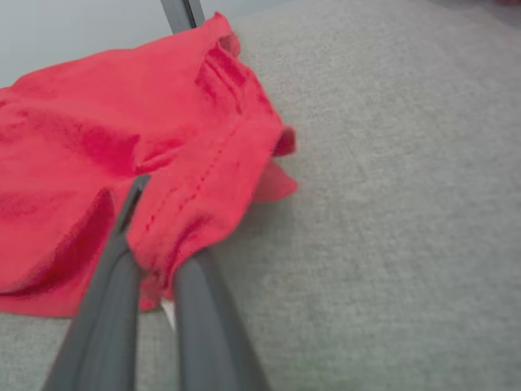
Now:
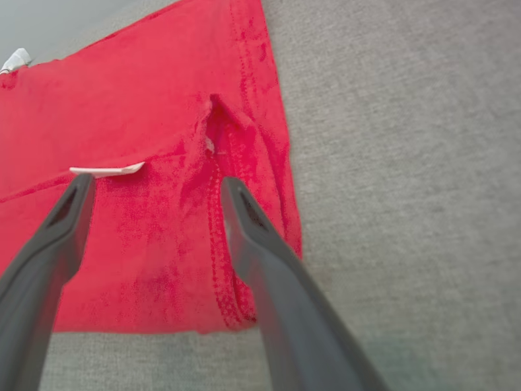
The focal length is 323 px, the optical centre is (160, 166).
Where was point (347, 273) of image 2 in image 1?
[437, 262]
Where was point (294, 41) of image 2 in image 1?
[352, 67]
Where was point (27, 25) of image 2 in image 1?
[53, 55]
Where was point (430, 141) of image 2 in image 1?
[503, 149]
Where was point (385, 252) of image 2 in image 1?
[477, 243]
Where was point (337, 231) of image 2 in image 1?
[421, 222]
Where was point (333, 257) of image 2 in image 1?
[420, 247]
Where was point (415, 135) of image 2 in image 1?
[488, 143]
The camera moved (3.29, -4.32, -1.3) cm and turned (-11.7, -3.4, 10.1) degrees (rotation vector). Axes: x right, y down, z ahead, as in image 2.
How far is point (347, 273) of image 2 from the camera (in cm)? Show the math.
Same point in image 1: (437, 262)
Lens distortion: too large to triangulate
Depth ≈ 11.1 cm
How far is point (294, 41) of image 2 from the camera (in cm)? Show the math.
Same point in image 1: (352, 67)
Lens distortion: small
Corrected for the turn = (352, 67) rotated by (11.7, 3.4, -10.1) degrees = (371, -57)
Parallax in y = -57 − 41 = -98 px
Pixels from centre = -57 − 166 = -223 px
Depth = (focal length × move down − pixels from centre × move ahead) ÷ parallax = (323 × (-4.32) − (-223) × (-1.3)) ÷ (-98) = (-1395.36 − 289.9) ÷ (-98) = -1685.26 ÷ (-98) = 17.2 cm
